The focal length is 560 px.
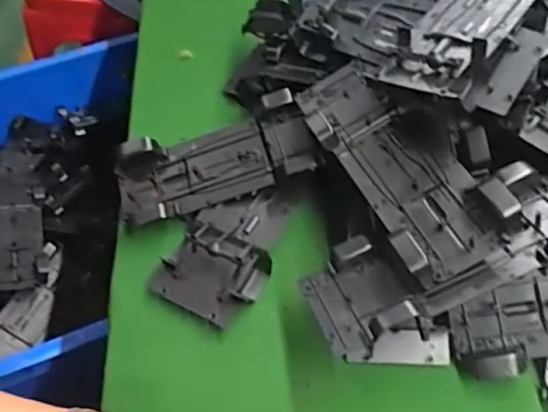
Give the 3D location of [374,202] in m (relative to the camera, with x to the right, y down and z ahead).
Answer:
(0.072, -0.003, 0.401)

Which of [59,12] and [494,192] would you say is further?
[59,12]

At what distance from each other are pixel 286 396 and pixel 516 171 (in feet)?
0.771

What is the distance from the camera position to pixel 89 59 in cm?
90.7

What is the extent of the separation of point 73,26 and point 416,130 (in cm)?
101.3

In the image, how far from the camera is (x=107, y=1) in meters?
1.196

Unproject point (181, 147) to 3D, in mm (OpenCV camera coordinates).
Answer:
(-81, -51, 486)

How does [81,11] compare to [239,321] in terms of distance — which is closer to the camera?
[239,321]

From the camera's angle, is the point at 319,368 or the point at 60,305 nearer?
the point at 319,368

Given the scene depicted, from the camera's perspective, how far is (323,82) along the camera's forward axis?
466 millimetres

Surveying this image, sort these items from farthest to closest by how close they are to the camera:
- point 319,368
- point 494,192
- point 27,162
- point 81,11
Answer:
point 81,11
point 27,162
point 319,368
point 494,192

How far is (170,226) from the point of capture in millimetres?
451

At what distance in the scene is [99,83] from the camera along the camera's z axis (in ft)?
3.006

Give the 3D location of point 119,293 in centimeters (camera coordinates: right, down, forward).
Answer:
(-12.2, 6.9, 44.2)

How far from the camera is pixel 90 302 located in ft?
2.530

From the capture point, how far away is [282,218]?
46.2 centimetres

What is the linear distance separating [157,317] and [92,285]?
37.3cm

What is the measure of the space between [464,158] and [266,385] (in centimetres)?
22.4

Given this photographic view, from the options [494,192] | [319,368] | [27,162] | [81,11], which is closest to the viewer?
[494,192]

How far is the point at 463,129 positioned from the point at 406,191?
7.4 centimetres

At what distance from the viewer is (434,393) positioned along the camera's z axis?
383 millimetres

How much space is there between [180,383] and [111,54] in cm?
64.1

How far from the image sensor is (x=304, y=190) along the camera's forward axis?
1.554ft
